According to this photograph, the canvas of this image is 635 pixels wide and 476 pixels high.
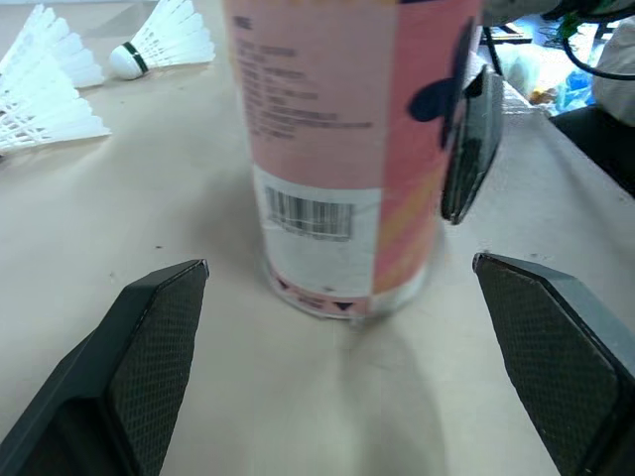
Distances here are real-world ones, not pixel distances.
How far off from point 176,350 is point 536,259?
143 millimetres

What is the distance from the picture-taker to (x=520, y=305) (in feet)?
0.264

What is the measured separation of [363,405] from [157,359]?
71 mm

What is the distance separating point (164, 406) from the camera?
0.236 ft

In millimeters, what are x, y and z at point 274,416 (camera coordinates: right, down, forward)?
(-13, 54, 116)

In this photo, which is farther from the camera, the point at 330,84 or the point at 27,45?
the point at 27,45

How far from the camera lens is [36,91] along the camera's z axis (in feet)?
0.692

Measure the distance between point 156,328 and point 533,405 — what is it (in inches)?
2.93

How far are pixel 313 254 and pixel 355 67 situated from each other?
56 mm

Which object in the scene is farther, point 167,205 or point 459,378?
point 167,205

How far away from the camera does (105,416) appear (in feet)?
0.185

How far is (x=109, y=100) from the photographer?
28.8 cm

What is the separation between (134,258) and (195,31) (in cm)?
23.7

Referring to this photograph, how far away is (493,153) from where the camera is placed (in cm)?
12.6

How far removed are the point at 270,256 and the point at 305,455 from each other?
0.063m

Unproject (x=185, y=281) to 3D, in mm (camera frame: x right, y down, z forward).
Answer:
(-30, 10, 88)

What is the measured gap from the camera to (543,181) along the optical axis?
0.656 feet

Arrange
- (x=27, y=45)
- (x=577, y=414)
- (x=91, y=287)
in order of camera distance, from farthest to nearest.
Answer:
(x=27, y=45), (x=91, y=287), (x=577, y=414)

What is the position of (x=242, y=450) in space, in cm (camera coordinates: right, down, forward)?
(-2.1, 6.0, 10.8)

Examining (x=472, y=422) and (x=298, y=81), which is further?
(x=472, y=422)

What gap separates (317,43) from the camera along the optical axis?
0.075m

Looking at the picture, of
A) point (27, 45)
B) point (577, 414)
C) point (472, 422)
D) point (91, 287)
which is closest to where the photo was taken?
point (577, 414)

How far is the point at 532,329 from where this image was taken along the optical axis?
0.076 meters
